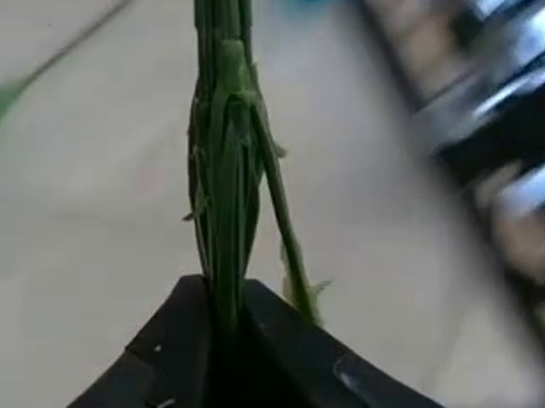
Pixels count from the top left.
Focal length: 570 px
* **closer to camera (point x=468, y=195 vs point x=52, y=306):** point x=52, y=306
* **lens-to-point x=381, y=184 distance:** 26.4 inches
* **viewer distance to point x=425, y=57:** 32.0 inches
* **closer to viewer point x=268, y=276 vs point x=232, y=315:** point x=232, y=315
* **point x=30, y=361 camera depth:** 13.6 inches
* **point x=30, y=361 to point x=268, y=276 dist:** 8.9 inches
